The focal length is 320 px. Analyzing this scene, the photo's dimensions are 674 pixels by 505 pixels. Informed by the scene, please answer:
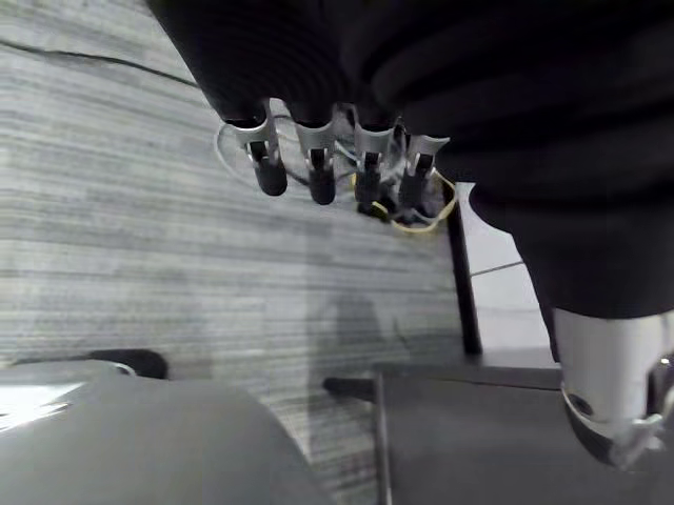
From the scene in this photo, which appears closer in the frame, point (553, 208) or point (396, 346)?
point (553, 208)

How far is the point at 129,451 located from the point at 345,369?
54.9cm

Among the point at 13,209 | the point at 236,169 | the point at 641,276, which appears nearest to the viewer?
the point at 641,276

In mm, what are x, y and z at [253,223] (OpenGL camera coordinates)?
(-184, 76, -625)

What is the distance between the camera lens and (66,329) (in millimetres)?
442

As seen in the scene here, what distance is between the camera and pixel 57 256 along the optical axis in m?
0.455

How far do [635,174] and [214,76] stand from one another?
0.082 meters

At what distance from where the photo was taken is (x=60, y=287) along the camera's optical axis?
0.449 meters

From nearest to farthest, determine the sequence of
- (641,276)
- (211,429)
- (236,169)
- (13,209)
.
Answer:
(641,276)
(211,429)
(13,209)
(236,169)

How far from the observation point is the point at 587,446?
0.097 metres

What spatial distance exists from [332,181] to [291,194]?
0.548 m

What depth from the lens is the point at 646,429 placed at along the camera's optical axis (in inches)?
2.74

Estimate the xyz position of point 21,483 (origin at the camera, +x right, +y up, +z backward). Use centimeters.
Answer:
(-12.0, -8.2, -11.2)

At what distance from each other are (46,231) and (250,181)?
0.328 metres

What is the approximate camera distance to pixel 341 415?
62.8 centimetres

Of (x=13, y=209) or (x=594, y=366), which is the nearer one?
(x=594, y=366)

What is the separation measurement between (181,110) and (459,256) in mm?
738

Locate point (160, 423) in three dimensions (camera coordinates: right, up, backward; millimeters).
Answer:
(-95, -83, -162)

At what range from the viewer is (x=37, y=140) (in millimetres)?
474

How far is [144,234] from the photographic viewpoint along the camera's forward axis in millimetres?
521

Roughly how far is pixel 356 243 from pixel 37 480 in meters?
0.659

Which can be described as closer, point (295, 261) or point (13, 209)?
point (13, 209)

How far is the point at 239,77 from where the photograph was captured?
7.3 cm
